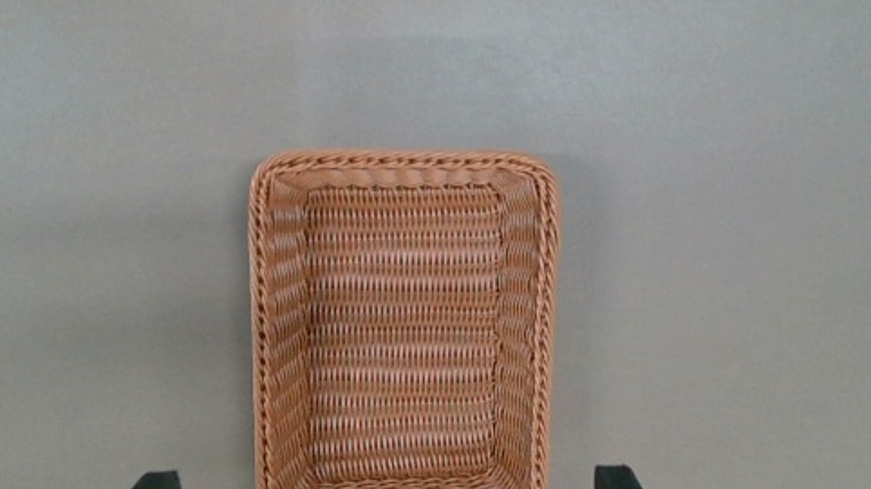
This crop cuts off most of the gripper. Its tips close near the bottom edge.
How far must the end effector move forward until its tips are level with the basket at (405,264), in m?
Around 0.447 m
